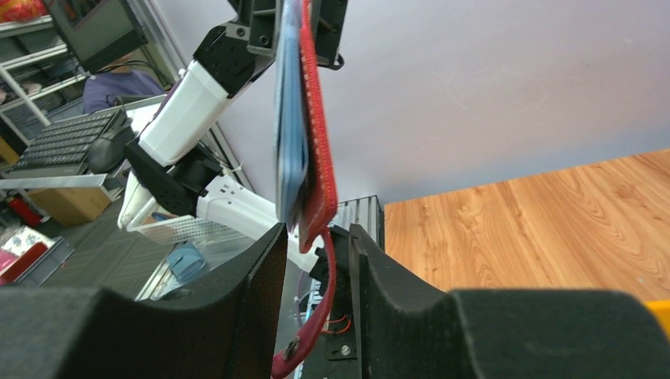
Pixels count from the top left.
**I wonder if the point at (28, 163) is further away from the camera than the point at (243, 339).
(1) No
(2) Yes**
2

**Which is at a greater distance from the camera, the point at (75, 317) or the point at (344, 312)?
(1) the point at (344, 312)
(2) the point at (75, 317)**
1

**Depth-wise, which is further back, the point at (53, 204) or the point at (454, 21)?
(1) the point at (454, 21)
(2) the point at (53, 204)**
2

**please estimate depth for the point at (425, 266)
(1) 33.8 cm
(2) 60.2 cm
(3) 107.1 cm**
2

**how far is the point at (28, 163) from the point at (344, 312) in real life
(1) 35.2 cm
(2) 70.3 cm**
2

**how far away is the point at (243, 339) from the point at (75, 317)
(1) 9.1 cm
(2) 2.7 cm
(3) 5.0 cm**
3

